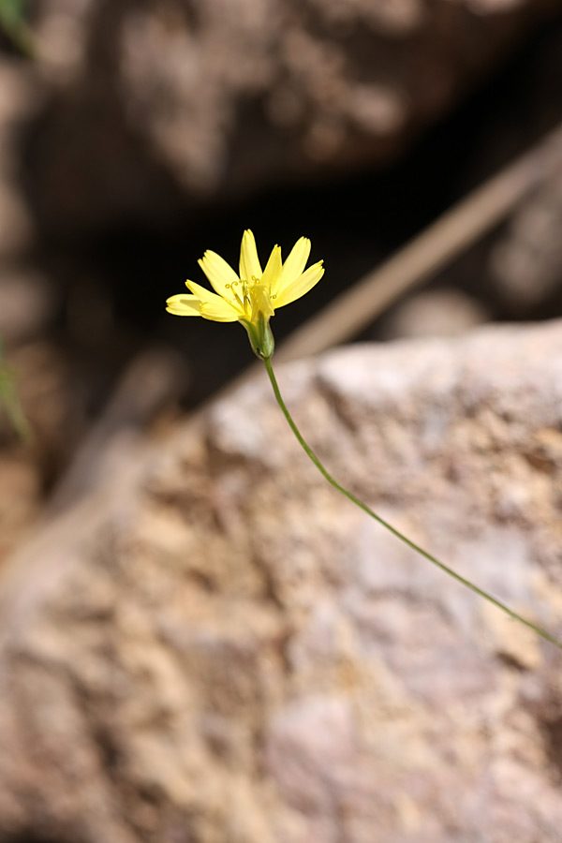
The camera's distance to the yellow petal at (294, 264) comes out to 11 centimeters.
The picture puts the yellow flower at a depth of 11 centimeters.
The spot at (474, 422) appears at a camera distance of 14 centimeters.
Measured from the camera, the spot at (147, 585) is 16 centimeters away.
